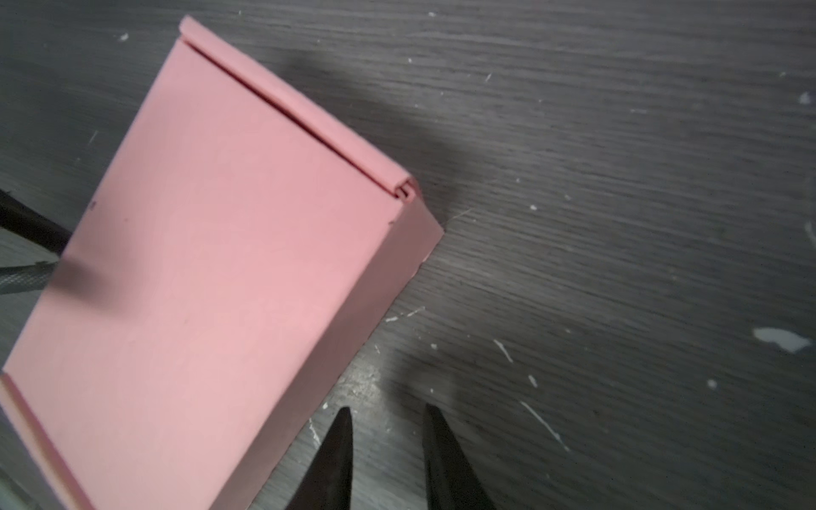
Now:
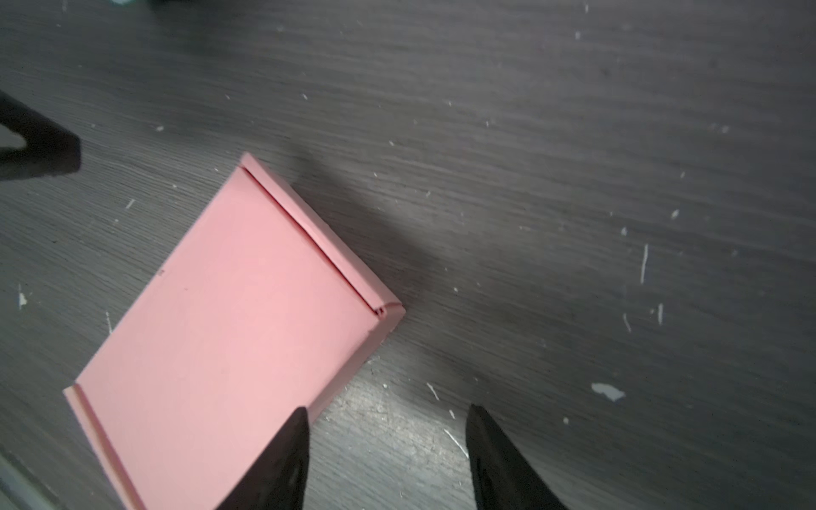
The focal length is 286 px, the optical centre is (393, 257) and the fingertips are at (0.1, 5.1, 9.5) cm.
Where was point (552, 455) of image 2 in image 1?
[690, 434]
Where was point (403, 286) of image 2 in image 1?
[455, 209]
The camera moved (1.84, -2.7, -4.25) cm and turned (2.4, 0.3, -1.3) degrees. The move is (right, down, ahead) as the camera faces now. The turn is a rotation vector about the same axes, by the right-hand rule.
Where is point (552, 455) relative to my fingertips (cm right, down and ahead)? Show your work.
Same point in image 1: (690, 434)
Lens distortion: small
Corrected for the turn = (690, 434) rotated by (-2.4, -0.3, 1.3) degrees = (691, 457)
Shift in x = 691 - 552 = 139 px
Pixels from centre = 691 - 393 = 298 px
Depth = (focal length × move right - pixels from centre × move ahead) / shift = (286 × 1.84 - 298 × (-4.25)) / 139 = (526.24 - (-1266.5)) / 139 = 1792.74 / 139 = 12.9 cm
Right of the camera ≈ 7.2 cm
Down from the camera ≈ 8.4 cm
From the fingertips = (right, down, depth) - fingertips = (7.2, 8.4, 12.9) - (0.1, 5.1, 9.5) = (7.1, 3.3, 3.4) cm
Between the fingers? no
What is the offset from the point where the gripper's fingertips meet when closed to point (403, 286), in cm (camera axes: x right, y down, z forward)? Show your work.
Same point in image 1: (455, 209)
Lens distortion: small
Corrected for the turn = (455, 209) rotated by (-2.4, -0.3, 1.3) degrees = (454, 223)
Shift in y = 223 - 286 = -63 px
Pixels from centre = 223 - 257 = -34 px
Depth = (focal length × move down - pixels from centre × move ahead) / shift = (286 × (-2.7) - (-34) × (-4.25)) / (-63) = (-772.2 - 144.5) / (-63) = -916.7 / (-63) = 14.6 cm
Right of the camera = (x - centre x) × depth / focal length = (403 - 393) × 14.6 / 286 = 0.5 cm
Down from the camera = (y - centre y) × depth / focal length = (286 - 257) × 14.6 / 286 = 1.5 cm
From the fingertips = (right, down, depth) - fingertips = (0.5, 1.5, 14.6) - (0.1, 5.1, 9.5) = (0.4, -3.6, 5.1) cm
Between the fingers? no
